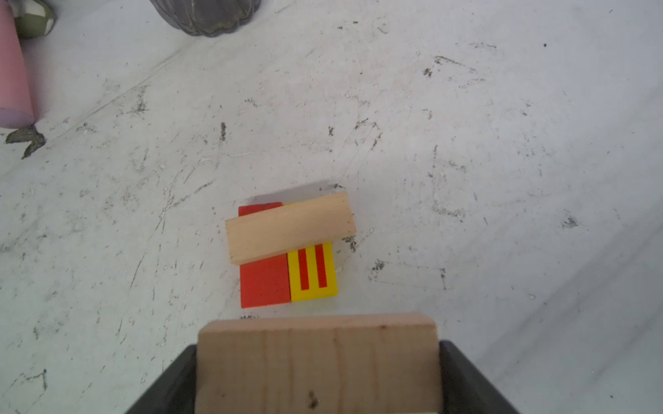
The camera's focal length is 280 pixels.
**I'd like the distance from the camera to the spot at pixel (651, 296). Give it in inches. Return JSON.**
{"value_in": 7.7}

**Let me check the distance from the spot at pixel (47, 170) to the spot at pixel (178, 70). Give it in inches. Return JSON.**
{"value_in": 4.8}

**From this vantage point, how far off is the spot at pixel (633, 221)? Give it in inches. Return JSON.**
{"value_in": 8.2}

**Length of the straight line joining the spot at pixel (149, 309) and the spot at pixel (651, 296)? Give it in inches. Return JSON.**
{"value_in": 12.6}

**How far is the spot at pixel (149, 309) from where the picture was taken? Give it in inches. Return JSON.**
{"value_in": 7.1}

